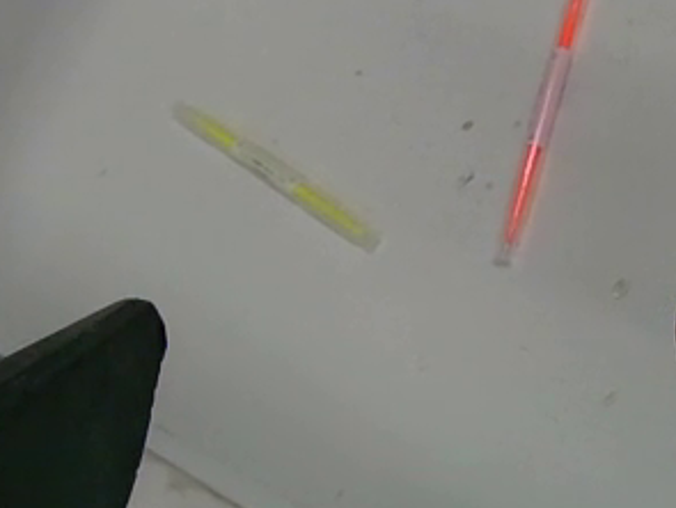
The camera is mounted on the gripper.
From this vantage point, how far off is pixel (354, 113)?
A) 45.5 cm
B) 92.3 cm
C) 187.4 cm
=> A)
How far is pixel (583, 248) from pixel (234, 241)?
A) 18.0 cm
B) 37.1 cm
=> A)
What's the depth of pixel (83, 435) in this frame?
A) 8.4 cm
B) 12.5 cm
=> B)
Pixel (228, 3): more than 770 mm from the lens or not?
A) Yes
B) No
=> B)
